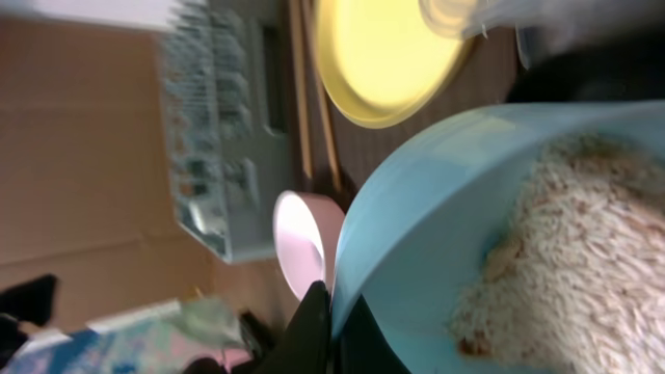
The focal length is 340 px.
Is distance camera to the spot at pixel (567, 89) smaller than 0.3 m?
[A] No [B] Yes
[B] Yes
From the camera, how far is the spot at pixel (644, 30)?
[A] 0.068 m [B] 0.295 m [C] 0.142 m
[C] 0.142 m
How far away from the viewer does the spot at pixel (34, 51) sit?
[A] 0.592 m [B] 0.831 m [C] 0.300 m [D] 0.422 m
[B] 0.831 m
